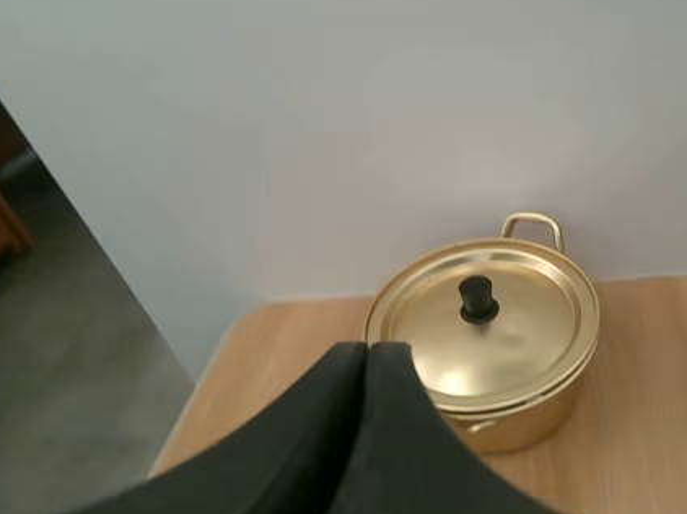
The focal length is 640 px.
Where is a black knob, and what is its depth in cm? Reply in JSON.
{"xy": [477, 298], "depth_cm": 43.8}
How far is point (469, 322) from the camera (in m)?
0.446
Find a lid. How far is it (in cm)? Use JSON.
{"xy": [513, 337], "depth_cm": 42.9}
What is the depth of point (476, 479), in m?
0.069
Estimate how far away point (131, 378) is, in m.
1.777
